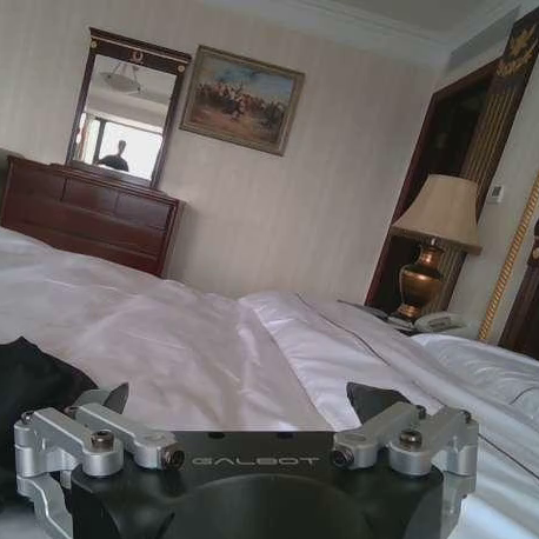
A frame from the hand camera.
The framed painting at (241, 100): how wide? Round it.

0.8m.

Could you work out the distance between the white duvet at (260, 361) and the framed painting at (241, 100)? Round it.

2.9m.

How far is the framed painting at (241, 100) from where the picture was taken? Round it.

3.4m.

